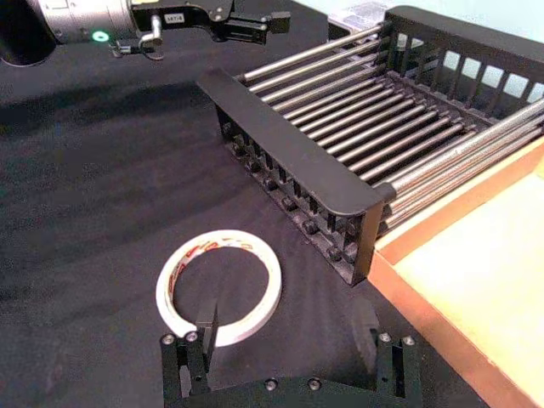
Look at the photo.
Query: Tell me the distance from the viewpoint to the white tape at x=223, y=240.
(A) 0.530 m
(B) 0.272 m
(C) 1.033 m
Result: (B)
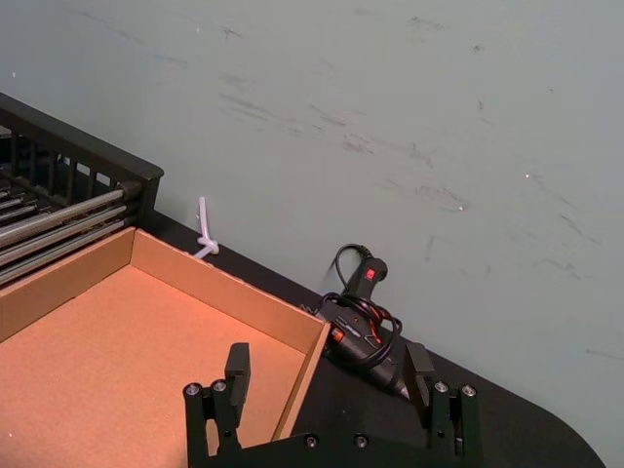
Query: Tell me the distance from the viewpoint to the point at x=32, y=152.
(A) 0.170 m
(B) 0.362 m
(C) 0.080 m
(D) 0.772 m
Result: (B)
